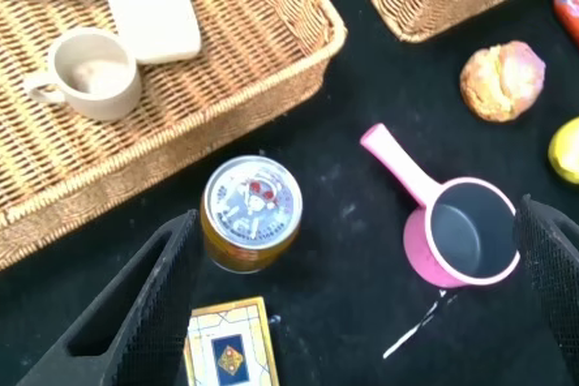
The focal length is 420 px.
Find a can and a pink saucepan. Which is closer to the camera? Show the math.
Can: pixel (252, 201), depth ≈ 26.0 cm
Pink saucepan: pixel (460, 252), depth ≈ 38.2 cm
Compare the depths: 26.0 < 38.2
Closer: can
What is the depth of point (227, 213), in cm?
25.4
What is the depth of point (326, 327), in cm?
33.7
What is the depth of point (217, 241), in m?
0.260
